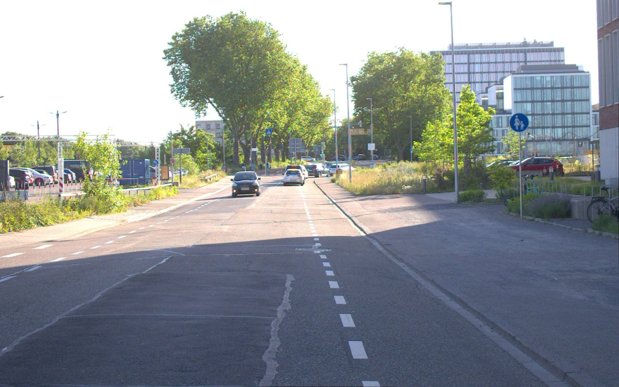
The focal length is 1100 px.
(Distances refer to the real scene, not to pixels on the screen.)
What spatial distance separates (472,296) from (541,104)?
66.6 feet

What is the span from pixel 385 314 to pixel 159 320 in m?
2.68

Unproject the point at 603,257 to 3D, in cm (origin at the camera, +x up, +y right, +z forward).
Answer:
(-125, 544, 2034)

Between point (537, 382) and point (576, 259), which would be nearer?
point (537, 382)

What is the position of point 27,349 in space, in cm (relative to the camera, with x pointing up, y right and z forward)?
(-140, -246, 971)

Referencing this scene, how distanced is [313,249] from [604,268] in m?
7.79

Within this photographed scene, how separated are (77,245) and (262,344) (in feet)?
58.6

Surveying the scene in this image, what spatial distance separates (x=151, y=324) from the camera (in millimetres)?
11031

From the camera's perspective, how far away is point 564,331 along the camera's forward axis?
10.9 metres

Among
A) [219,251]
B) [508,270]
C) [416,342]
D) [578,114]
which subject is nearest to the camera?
[416,342]

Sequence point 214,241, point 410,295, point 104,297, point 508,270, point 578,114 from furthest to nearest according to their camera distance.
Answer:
point 578,114 → point 214,241 → point 508,270 → point 410,295 → point 104,297

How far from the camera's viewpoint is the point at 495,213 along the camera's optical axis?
38.8m

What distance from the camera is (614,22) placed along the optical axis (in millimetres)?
46747

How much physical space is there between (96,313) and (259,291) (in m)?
2.98

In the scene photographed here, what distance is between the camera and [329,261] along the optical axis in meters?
20.6

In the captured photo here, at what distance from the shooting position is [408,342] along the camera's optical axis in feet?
34.3

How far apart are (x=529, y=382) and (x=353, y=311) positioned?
14.8ft

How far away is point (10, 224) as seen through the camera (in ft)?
103

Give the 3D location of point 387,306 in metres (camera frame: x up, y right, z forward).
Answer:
(-1.42, 0.98, 13.53)

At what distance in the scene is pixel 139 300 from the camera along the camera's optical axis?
13.1 metres

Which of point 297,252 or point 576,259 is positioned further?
point 297,252

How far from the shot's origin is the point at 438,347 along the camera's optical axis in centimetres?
1024
